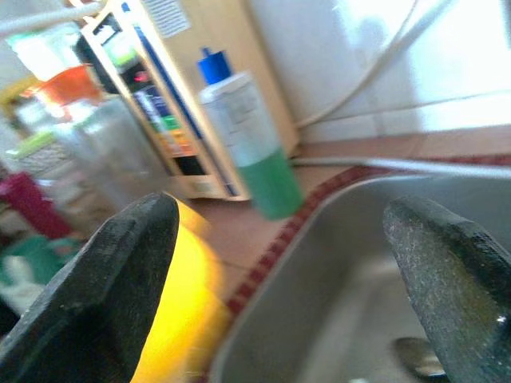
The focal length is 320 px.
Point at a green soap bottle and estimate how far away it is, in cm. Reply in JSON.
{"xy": [233, 103], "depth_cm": 31.9}
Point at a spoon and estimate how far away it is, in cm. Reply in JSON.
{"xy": [413, 351], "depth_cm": 34.4}
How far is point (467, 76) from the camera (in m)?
0.34
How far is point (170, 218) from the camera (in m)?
0.09
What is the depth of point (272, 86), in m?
0.45
